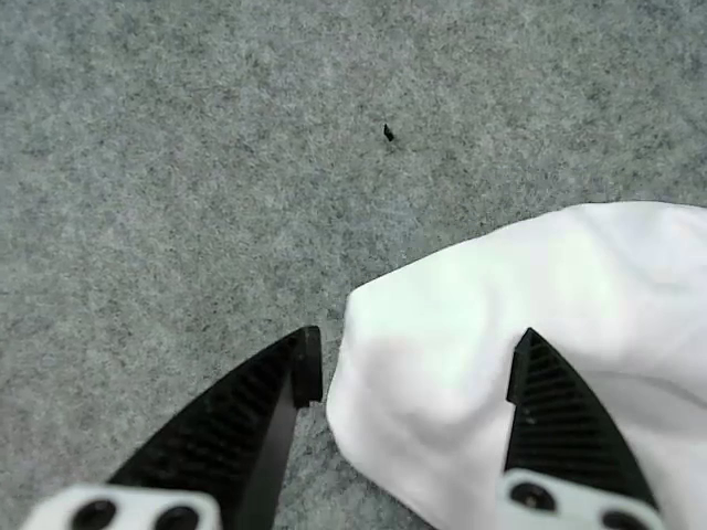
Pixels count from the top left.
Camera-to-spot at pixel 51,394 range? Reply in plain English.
Roughly 18.5 centimetres from the viewpoint.
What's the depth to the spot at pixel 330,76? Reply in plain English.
Looks like 19.5 centimetres.
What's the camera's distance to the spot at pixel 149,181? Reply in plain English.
Approximately 19.4 centimetres.
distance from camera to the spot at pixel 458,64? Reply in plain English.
About 19.2 centimetres from the camera.
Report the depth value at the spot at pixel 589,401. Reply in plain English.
10.0 centimetres or so.
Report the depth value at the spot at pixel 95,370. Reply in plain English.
Close to 18.5 centimetres.
